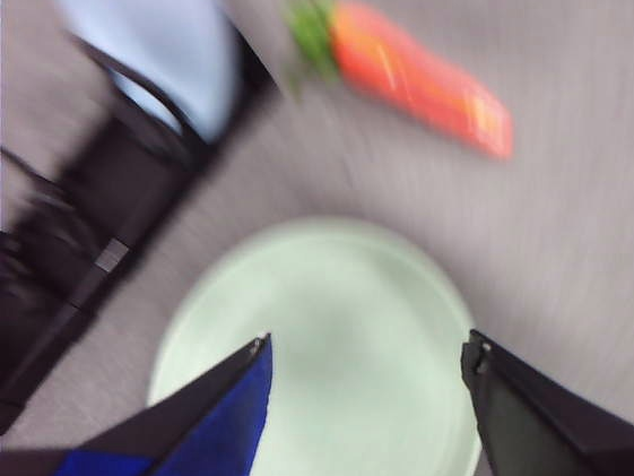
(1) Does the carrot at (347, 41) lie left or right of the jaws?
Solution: From the hand's current position, the carrot is to the left.
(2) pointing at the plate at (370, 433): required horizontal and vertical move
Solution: To aim the arm at the plate, jog it 0 millimetres right and 129 millimetres down.
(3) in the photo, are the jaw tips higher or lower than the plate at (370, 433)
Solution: The jaw tips are higher in the photo.
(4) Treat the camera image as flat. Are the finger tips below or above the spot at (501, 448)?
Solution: The finger tips appear above the spot at (501, 448) in the camera image.
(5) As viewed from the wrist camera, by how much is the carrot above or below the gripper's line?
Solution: In the gripper's frame, the carrot sits relative to its pointing line, up or down, at 79 millimetres up.
